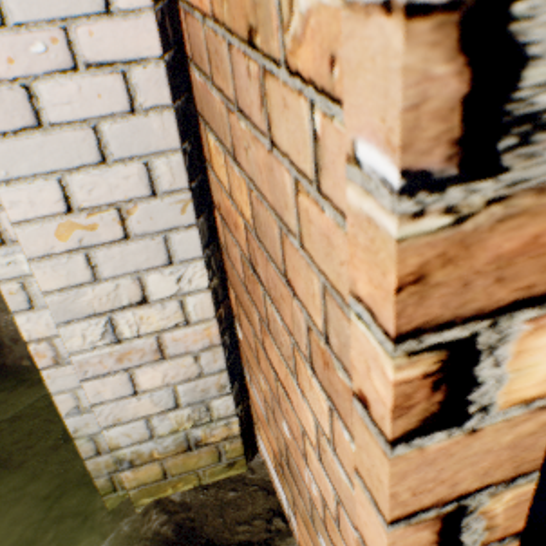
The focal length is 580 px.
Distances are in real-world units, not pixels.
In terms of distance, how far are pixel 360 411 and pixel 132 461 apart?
1.20m

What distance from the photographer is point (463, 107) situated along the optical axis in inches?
14.0

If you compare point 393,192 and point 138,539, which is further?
point 138,539

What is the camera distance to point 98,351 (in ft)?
4.53

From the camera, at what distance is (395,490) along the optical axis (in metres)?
0.51

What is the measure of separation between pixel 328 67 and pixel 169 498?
145 cm

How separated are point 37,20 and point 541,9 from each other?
3.00ft

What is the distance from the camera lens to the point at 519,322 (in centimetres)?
45

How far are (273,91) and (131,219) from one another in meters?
0.64

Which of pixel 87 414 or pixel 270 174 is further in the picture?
pixel 87 414

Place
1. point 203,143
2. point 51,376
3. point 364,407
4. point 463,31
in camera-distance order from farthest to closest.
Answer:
point 51,376 → point 203,143 → point 364,407 → point 463,31

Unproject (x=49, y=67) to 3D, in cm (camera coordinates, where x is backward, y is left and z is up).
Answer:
(-109, 37, 33)

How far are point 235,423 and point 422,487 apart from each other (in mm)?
1138

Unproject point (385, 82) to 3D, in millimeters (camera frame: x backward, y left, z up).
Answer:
(-355, -66, 105)

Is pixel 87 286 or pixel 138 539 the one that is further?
pixel 138 539

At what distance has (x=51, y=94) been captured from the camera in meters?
1.11

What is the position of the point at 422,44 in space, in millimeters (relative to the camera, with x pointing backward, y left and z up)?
(-332, -81, 117)

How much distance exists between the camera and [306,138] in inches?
24.3

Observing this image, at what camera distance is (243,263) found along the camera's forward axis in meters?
1.18

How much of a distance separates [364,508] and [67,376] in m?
1.08

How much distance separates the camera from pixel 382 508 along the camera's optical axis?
21.2 inches

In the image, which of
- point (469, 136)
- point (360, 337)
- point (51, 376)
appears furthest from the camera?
point (51, 376)

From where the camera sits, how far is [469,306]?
0.43 meters
